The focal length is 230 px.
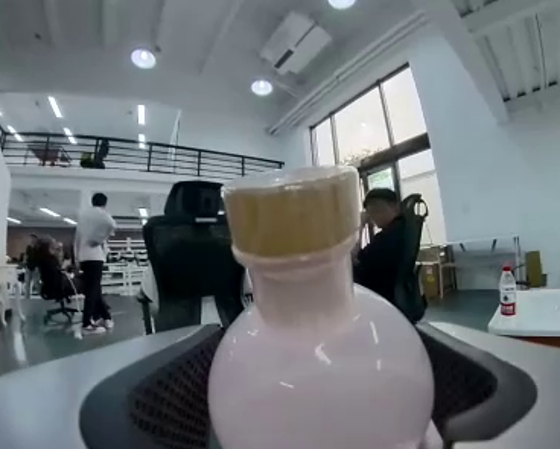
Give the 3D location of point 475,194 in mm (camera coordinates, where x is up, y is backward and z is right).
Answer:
(458, -2775, 3017)

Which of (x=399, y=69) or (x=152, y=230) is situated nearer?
(x=152, y=230)

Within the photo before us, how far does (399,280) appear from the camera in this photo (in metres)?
1.238

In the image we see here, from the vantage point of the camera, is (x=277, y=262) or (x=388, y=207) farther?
(x=388, y=207)

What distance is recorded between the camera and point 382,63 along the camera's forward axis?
415.4 cm

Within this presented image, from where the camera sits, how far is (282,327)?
0.074 m

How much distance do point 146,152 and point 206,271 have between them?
587.8 cm

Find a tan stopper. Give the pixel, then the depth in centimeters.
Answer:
[289, 216], 6.3 centimeters

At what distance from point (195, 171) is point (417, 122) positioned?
217.85 inches

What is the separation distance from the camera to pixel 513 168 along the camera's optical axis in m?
2.236

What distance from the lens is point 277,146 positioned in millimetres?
7434

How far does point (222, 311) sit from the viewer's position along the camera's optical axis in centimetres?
110.1

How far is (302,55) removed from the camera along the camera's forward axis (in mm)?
4725

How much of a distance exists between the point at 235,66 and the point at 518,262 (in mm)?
7539

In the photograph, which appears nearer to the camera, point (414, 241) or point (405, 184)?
point (414, 241)

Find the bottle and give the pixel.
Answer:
(318,388)

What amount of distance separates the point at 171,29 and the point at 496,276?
26.429 ft

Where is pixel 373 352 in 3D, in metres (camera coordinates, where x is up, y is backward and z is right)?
(-0.042, -0.065, 0.029)

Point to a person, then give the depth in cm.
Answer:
(390, 251), 123.3 cm

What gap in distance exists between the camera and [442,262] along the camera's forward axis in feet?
9.298
